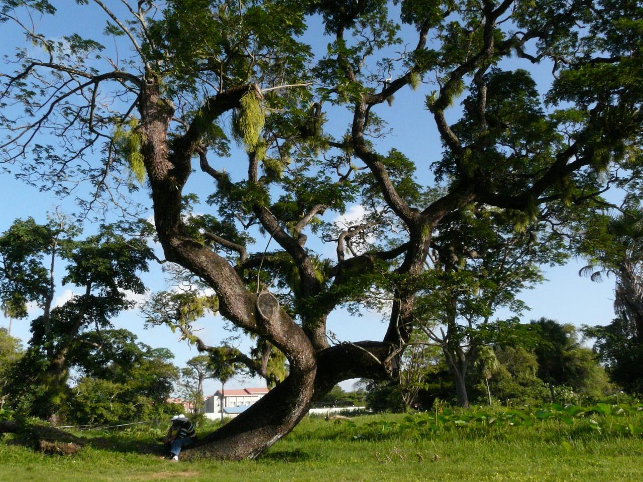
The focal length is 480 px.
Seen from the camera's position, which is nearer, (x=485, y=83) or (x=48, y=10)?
(x=48, y=10)

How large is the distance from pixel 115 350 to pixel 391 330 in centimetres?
1681

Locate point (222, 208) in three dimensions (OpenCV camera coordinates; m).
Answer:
(-2.55, -0.83, 12.26)

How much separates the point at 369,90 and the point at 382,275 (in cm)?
457

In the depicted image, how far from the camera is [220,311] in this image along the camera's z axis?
21.8 ft

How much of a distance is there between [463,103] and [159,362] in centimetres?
2351

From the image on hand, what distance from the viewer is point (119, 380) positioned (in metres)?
23.0

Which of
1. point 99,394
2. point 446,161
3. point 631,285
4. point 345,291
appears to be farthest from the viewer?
point 99,394

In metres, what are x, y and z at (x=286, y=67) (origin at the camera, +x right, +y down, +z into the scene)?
(-0.53, -2.60, 7.13)

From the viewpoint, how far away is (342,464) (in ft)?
20.9

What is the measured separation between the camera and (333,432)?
972 cm

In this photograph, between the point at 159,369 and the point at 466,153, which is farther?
the point at 159,369

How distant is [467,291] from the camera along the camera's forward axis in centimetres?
790

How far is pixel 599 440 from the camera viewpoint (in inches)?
232

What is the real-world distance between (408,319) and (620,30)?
659 centimetres

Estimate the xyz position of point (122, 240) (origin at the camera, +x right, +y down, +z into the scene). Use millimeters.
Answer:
(-7412, -9, 17766)

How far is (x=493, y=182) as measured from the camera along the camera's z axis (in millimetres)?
9789

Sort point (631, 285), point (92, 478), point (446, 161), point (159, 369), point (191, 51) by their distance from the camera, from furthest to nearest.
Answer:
point (159, 369) > point (631, 285) > point (446, 161) > point (191, 51) > point (92, 478)

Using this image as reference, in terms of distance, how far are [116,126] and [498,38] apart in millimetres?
8116

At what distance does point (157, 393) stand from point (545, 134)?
80.2 feet

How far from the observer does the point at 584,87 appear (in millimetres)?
8602

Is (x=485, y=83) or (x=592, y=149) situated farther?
(x=485, y=83)

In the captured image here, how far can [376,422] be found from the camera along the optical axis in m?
9.85
